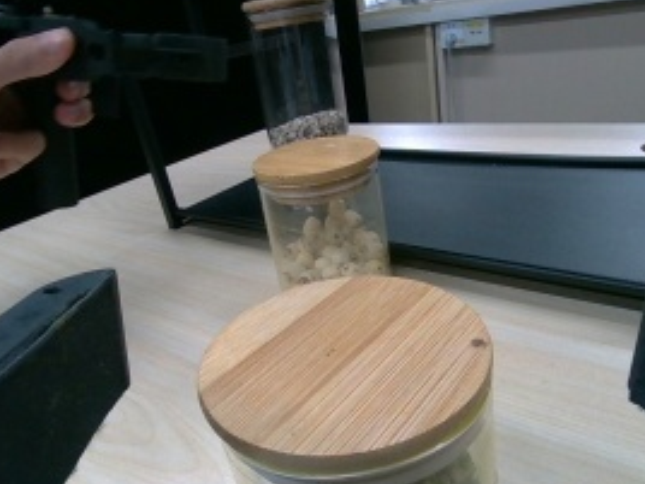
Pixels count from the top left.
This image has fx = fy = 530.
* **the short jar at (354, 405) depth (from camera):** 4.6in
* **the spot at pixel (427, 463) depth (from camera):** 4.4in
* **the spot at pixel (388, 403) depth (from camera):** 4.5in
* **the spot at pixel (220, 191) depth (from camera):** 24.9in
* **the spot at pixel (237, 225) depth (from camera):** 19.4in
